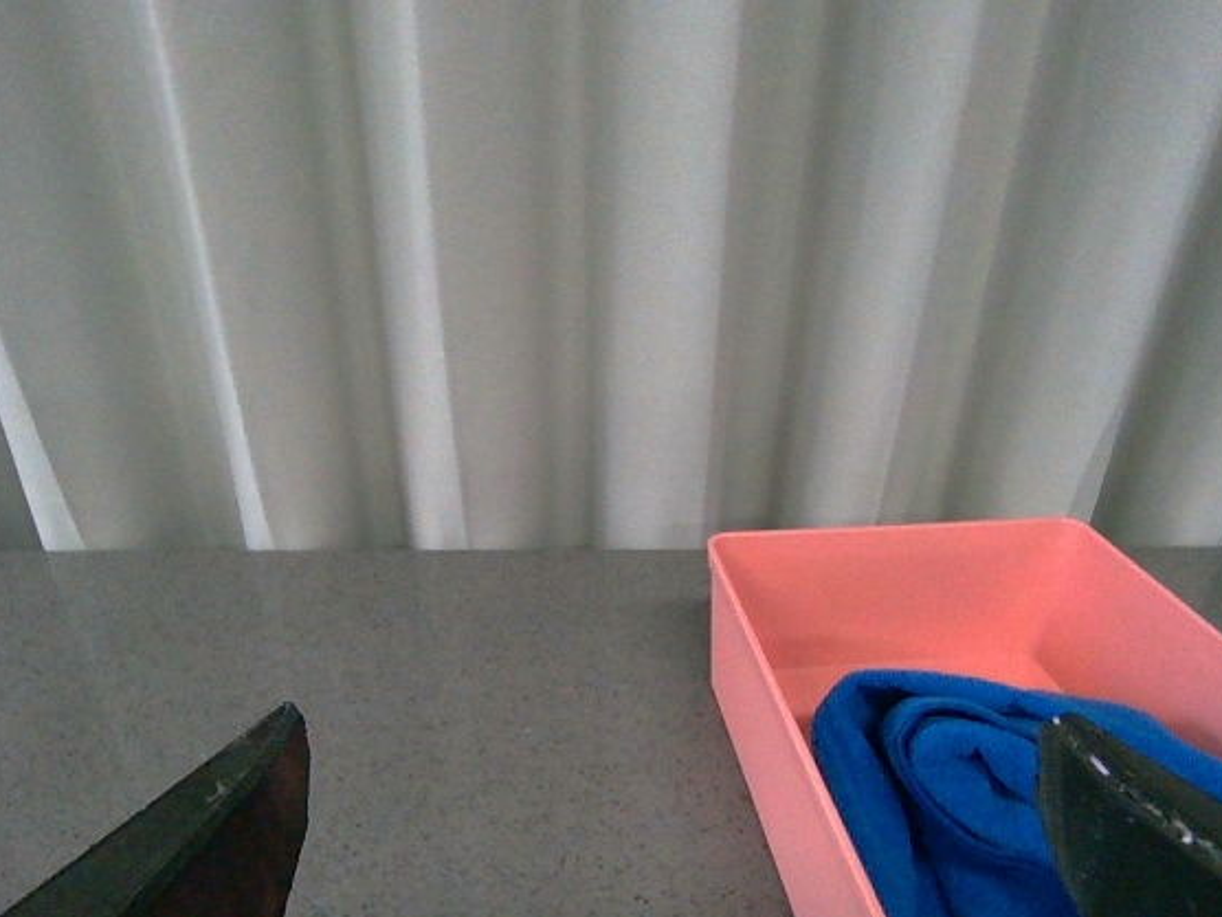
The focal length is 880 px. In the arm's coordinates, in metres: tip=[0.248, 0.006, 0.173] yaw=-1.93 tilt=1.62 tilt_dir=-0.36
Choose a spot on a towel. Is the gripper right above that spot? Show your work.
Towel: pixel (981, 847)
Where the gripper would land: below the image
Error right in the image ≈ 0.163 m
Error up in the image ≈ 0.202 m
Image right, in the arm's axes = (cos(yaw), sin(yaw)) = (cos(-1.93), sin(-1.93)) = (-0.352, -0.936)
Image up, in the arm's axes = (-sin(yaw), cos(yaw)) = (0.936, -0.352)
Move = error right * image right + error up * image up = 0.163 * (-0.352, -0.936) + 0.202 * (0.936, -0.352) = (0.132, -0.224) m
New position = tip + move = (0.248, 0.006) + (0.132, -0.224) = (0.380, -0.218) m
Distance to move = sqrt(0.132^2 + (-0.224)^2) = 0.260 m
Lined up (within 0.02 m)? 0.260 >= 0.02, so no
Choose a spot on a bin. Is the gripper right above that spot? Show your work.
Bin: pixel (763, 726)
Where the gripper would land: below the image
Error right in the image ≈ 0.077 m
Error up in the image ≈ 0.263 m
Image right, in the arm's axes = (cos(yaw), sin(yaw)) = (cos(-1.93), sin(-1.93)) = (-0.352, -0.936)
Image up, in the arm's axes = (-sin(yaw), cos(yaw)) = (0.936, -0.352)
Move = error right * image right + error up * image up = 0.077 * (-0.352, -0.936) + 0.263 * (0.936, -0.352) = (0.219, -0.165) m
New position = tip + move = (0.248, 0.006) + (0.219, -0.165) = (0.467, -0.159) m
Distance to move = sqrt(0.219^2 + (-0.165)^2) = 0.274 m
Lined up (within 0.02 m)? 0.274 >= 0.02, so no
